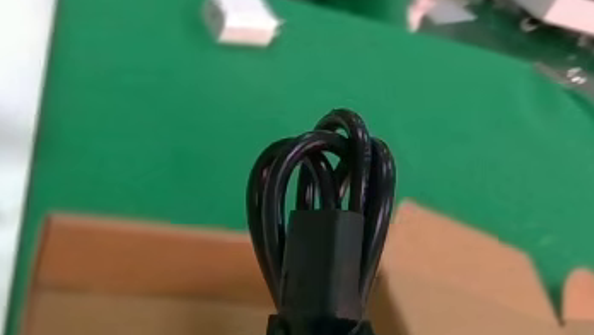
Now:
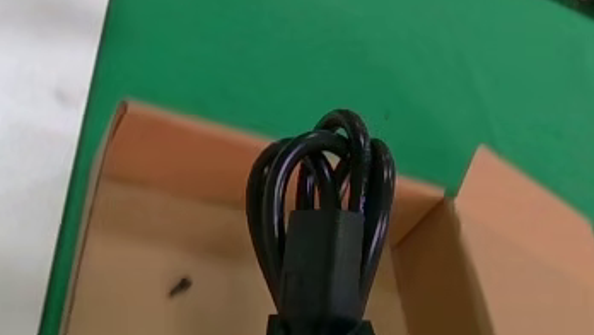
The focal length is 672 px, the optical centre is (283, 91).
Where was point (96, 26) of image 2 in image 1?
[26, 145]
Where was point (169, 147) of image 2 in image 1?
[98, 250]
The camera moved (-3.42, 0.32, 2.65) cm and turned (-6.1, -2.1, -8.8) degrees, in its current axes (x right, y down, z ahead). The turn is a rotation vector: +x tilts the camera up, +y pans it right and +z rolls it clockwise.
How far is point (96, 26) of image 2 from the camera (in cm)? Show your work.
Same point in image 1: (26, 145)
Lens distortion: small
Without the rotation = (26, 145) rotated by (6.1, 2.1, 8.8) degrees = (54, 36)
Parallax in x = 54 − 96 = -42 px
Pixels from centre = 54 − 283 = -229 px
Depth = (focal length × move right − pixels from centre × move ahead) / parallax = (672 × (-3.42) − (-229) × 2.65) / (-42) = (-2298.24 − (-606.85)) / (-42) = -1691.39 / (-42) = 40.3 cm
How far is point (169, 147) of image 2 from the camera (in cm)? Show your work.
Same point in image 1: (98, 250)
Lens distortion: small
Without the rotation = (98, 250) rotated by (6.1, 2.1, 8.8) degrees = (111, 148)
Parallax in x = 111 − 169 = -58 px
Pixels from centre = 111 − 283 = -172 px
Depth = (focal length × move right − pixels from centre × move ahead) / parallax = (672 × (-3.42) − (-172) × 2.65) / (-58) = (-2298.24 − (-455.8)) / (-58) = -1842.44 / (-58) = 31.8 cm
